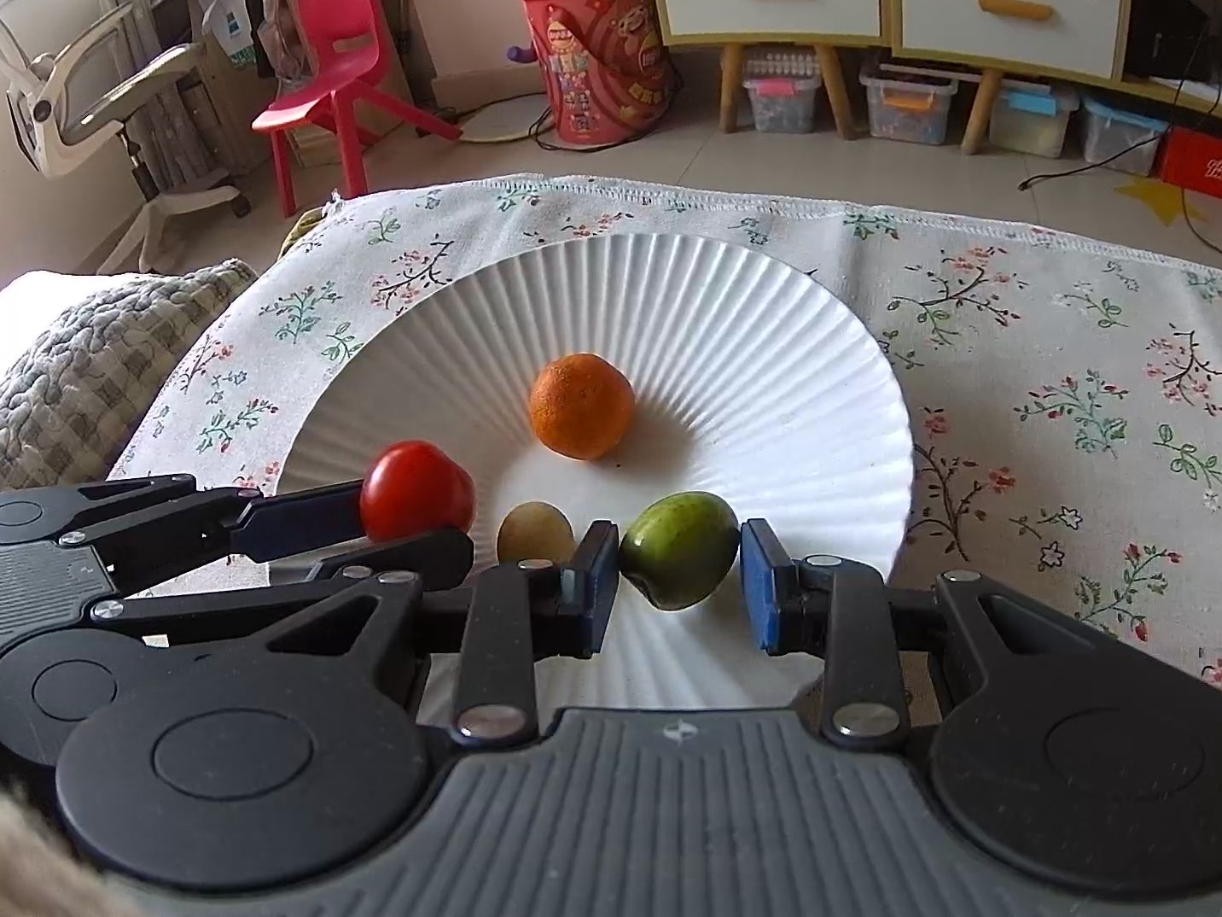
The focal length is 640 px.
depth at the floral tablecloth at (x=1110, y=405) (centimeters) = 21.4
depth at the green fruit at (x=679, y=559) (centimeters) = 13.4
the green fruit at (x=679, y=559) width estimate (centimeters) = 2.8
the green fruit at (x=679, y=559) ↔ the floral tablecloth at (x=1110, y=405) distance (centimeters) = 19.5
